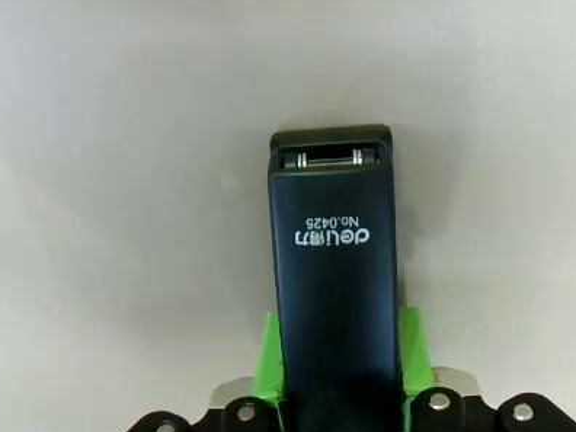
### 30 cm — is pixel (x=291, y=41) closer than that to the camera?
yes

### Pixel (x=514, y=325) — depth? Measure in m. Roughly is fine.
About 0.16 m.

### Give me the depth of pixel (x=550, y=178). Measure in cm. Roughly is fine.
About 14 cm.

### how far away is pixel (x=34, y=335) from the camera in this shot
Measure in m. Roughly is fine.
It's about 0.19 m away.

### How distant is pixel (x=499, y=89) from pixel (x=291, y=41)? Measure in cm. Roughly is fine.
That's roughly 6 cm.

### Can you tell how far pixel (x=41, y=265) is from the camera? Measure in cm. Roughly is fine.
Its depth is about 17 cm.

